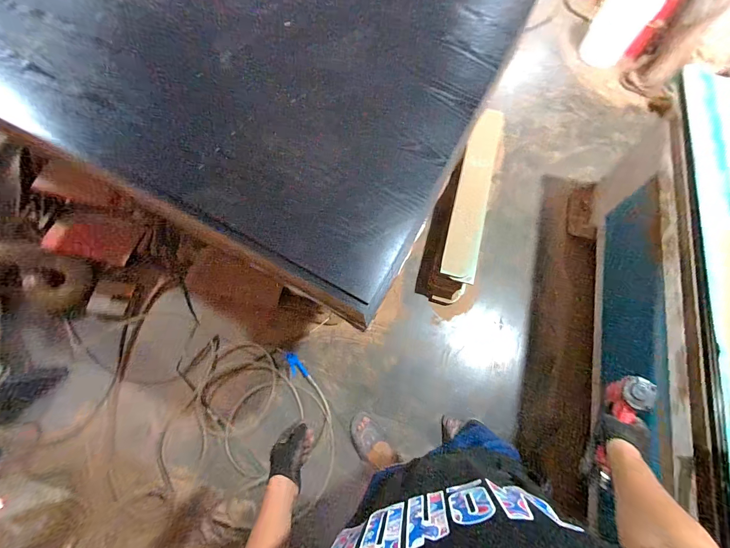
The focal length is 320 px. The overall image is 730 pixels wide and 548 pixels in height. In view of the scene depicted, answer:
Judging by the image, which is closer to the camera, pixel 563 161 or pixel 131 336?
pixel 131 336

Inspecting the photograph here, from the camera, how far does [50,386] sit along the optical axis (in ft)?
5.32

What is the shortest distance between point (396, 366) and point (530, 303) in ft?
2.45

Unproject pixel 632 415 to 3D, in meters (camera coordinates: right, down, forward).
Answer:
(0.558, 0.295, 0.674)

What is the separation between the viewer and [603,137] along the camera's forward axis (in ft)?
6.49

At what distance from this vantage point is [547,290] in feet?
5.46

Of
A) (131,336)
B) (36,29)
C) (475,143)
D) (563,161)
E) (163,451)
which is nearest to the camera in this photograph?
(36,29)

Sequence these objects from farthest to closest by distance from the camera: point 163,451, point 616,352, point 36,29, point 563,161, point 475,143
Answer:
point 563,161
point 475,143
point 163,451
point 616,352
point 36,29

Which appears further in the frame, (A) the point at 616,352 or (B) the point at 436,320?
(B) the point at 436,320

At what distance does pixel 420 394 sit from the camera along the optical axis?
4.959ft

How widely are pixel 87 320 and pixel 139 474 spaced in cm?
78.7

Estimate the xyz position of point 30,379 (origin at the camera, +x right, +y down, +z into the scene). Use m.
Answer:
(-1.616, 0.509, 1.560)

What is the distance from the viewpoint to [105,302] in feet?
5.48

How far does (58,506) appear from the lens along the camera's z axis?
3.997ft

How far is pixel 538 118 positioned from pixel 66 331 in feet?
9.28

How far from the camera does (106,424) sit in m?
1.50

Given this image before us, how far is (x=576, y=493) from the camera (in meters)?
1.24

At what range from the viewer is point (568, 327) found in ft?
5.04

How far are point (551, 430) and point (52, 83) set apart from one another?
80.36 inches

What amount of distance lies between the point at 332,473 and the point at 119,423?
1.01 meters

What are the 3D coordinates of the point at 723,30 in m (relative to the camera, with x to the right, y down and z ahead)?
(1.967, -1.333, 1.774)

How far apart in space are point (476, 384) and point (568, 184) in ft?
3.98

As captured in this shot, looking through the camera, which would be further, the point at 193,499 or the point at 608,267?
the point at 608,267
